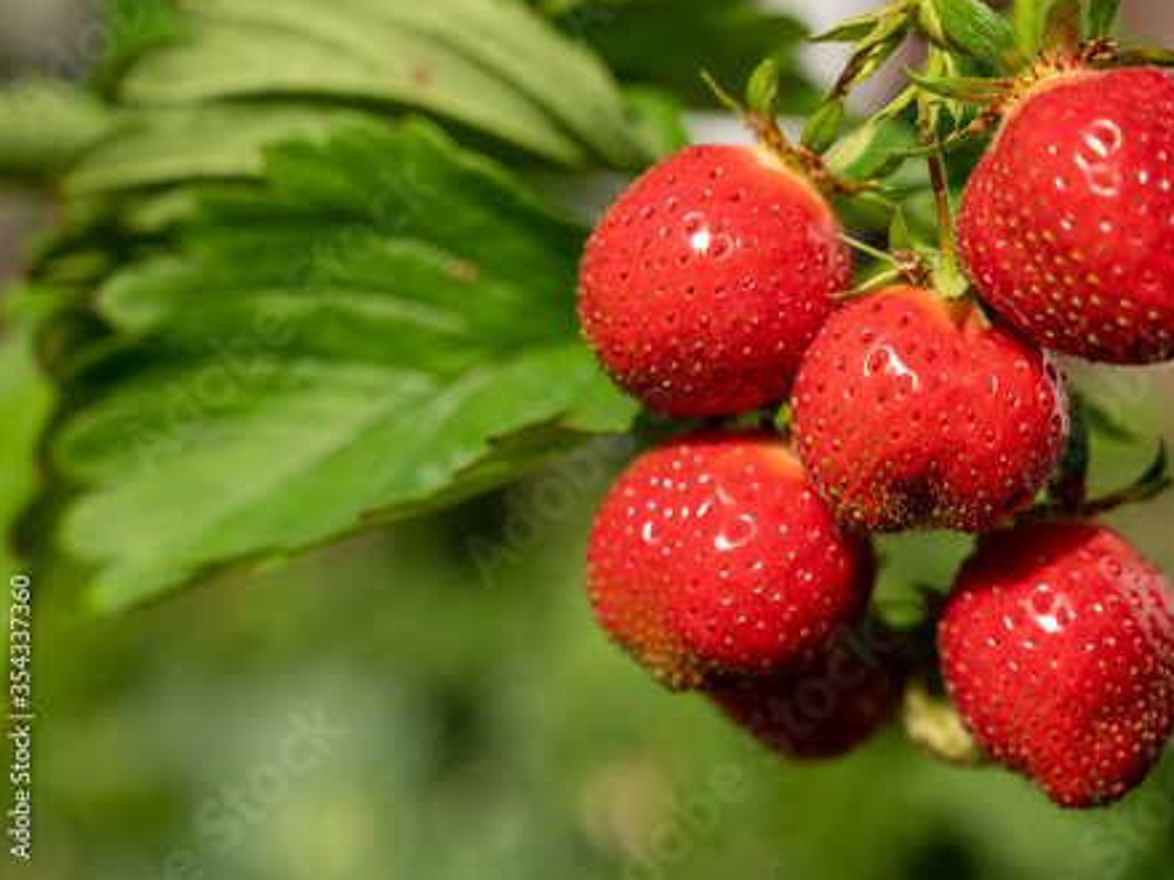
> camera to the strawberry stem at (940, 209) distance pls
about 8.9 inches
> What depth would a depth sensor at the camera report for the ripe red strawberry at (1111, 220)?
about 8.3 inches
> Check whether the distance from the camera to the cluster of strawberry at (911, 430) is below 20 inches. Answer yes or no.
yes
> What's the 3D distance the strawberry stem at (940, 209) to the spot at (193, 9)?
about 4.9 inches
